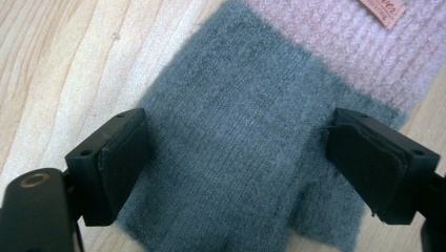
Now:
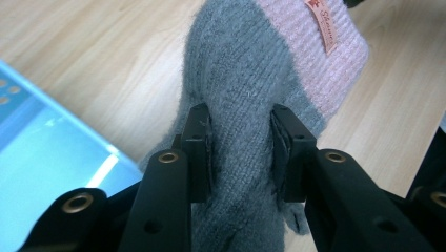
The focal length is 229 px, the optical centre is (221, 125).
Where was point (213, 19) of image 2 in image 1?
moved
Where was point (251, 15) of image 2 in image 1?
moved
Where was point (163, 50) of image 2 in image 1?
out of view
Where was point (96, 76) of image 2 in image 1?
out of view
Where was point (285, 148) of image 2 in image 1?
on the gripper
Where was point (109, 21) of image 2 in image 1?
out of view
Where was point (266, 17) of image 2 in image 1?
moved
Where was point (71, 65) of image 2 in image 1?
out of view
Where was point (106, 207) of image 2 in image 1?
on the gripper
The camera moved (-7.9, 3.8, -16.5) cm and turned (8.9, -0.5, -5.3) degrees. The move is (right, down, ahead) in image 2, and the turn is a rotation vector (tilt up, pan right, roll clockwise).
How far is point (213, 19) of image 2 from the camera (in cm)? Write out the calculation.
Match in image 1: it moved, so can't triangulate
Estimated depth ≈ 10.0 cm
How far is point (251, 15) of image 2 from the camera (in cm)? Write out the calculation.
Match in image 1: it moved, so can't triangulate
Estimated depth ≈ 9.8 cm
